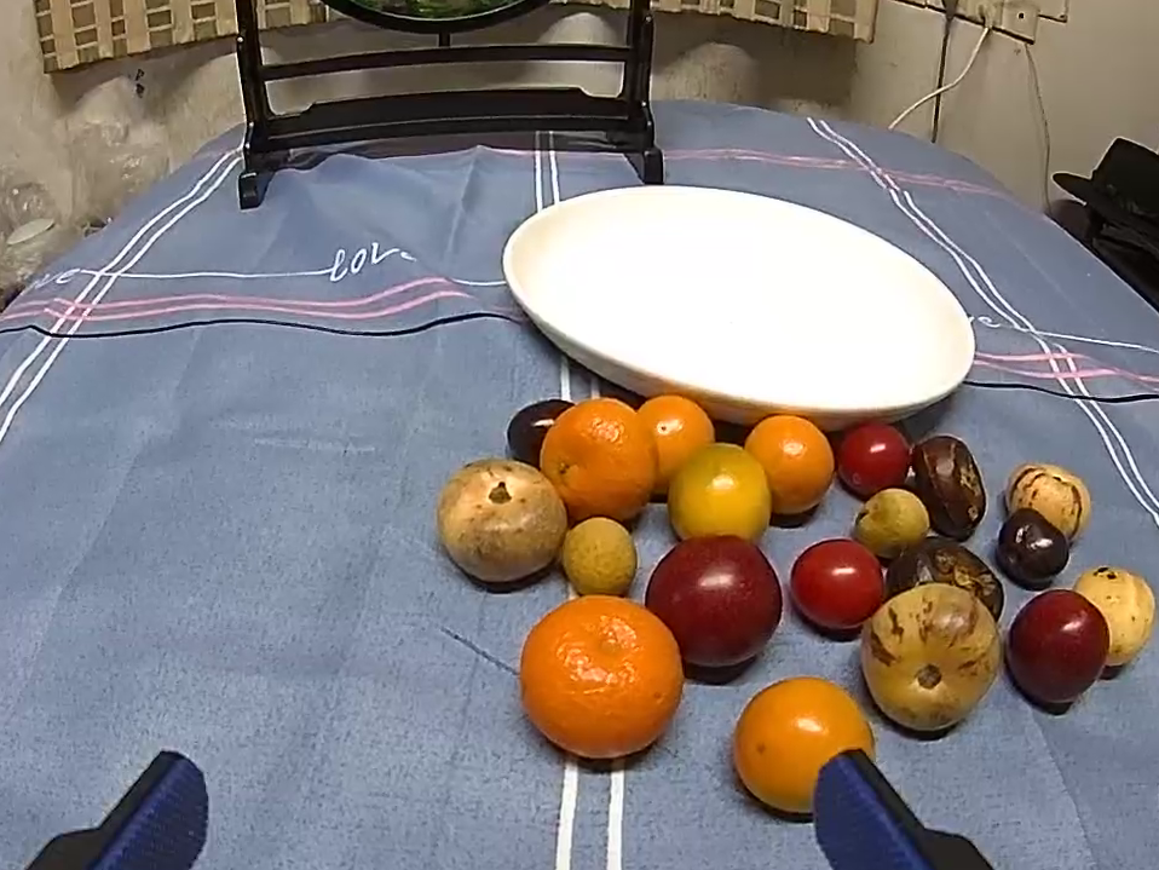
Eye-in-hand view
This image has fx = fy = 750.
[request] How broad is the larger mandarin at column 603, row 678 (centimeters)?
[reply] 4 cm.
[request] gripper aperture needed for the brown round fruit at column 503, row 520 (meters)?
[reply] 0.04 m.
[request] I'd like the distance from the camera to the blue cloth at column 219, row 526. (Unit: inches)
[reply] 11 in.
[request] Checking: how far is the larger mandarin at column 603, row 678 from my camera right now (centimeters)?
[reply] 19 cm.
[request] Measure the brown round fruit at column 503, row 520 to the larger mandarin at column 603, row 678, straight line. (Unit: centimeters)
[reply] 7 cm.
